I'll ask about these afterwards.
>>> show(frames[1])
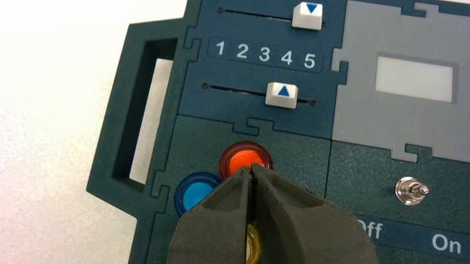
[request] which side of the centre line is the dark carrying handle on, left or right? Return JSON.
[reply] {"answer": "left"}
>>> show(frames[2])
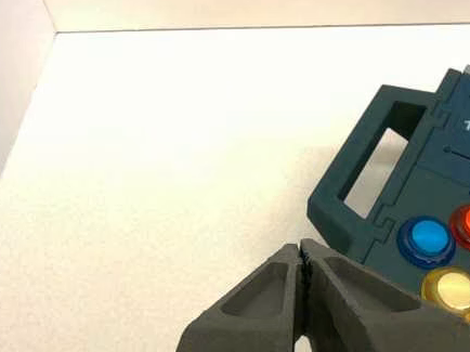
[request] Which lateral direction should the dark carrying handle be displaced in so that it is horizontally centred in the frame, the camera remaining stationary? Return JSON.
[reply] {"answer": "left"}
